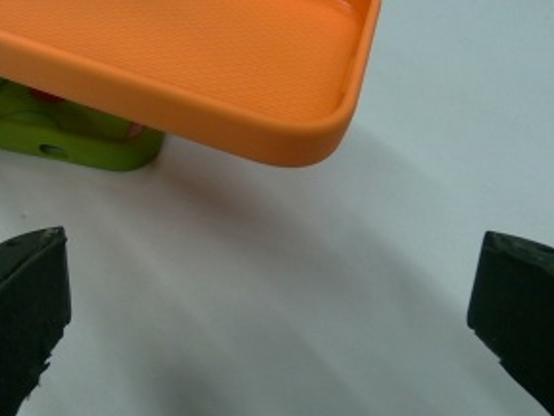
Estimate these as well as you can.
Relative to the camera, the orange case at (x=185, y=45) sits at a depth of 0.10 metres.
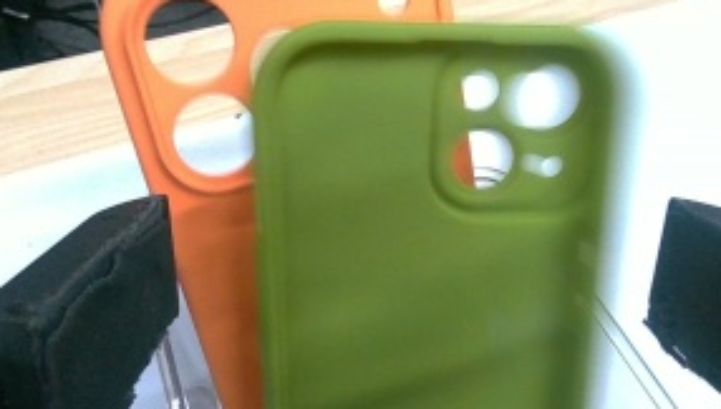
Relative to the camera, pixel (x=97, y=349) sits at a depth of 0.07 metres.
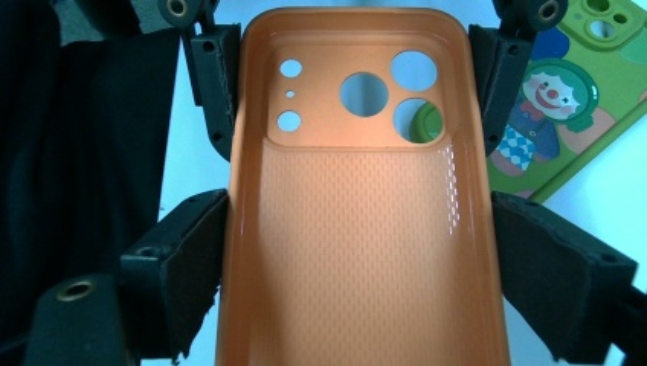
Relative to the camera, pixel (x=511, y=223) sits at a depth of 0.08 metres.
